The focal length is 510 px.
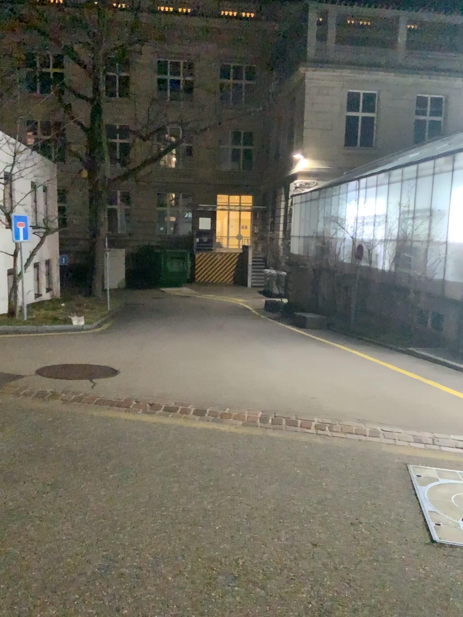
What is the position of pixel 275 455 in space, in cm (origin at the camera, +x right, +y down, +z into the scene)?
(36, 123, 411)

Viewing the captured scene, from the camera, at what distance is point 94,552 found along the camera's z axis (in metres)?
2.71

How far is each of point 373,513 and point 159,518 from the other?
1.36m

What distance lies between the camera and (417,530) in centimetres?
312

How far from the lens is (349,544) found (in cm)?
292

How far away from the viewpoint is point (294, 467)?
390cm

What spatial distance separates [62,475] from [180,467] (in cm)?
83

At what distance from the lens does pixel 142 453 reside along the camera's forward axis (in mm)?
3986

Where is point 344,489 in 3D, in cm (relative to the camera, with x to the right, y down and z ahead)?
(80, 131, 359)

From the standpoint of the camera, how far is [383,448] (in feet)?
14.2

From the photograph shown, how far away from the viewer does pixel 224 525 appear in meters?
3.05

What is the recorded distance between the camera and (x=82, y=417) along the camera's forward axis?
15.3 ft

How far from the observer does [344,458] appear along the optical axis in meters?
4.12

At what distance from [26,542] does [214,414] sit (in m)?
2.36

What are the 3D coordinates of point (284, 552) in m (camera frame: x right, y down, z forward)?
(0.30, 1.38, 2.82)
